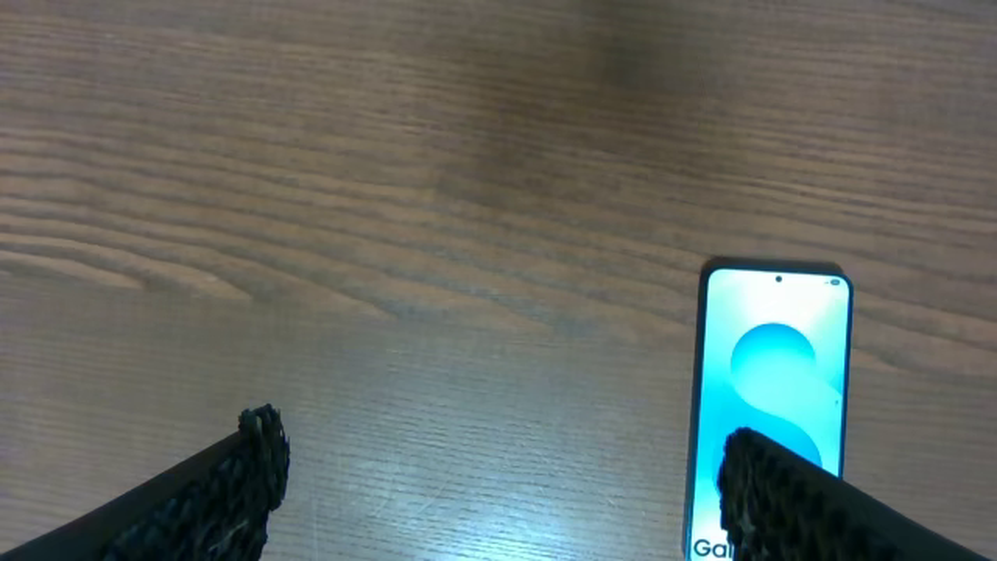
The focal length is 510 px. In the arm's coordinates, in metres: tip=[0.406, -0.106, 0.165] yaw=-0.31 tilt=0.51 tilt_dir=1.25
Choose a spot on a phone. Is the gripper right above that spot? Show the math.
Phone: at (773, 321)
Spot straight below the gripper: (498, 361)
Gap right in the picture ≈ 0.140 m
Gap up in the picture ≈ 0.022 m
Picture right, in the arm's axes = (cos(yaw), sin(yaw)) = (cos(-0.31), sin(-0.31)) = (0.952, -0.305)
Picture up, in the arm's axes = (-sin(yaw), cos(yaw)) = (0.305, 0.952)
Move = gap right × picture right + gap up × picture up = 0.140 × (0.952, -0.305) + 0.022 × (0.305, 0.952) = (0.140, -0.022) m
Target = tip + move = (0.406, -0.106) + (0.140, -0.022) = (0.546, -0.128) m
Distance to move = √(0.140² + (-0.022)²) = 0.142 m
Lined up (within 0.02 m)? 0.142 ≥ 0.02, so no
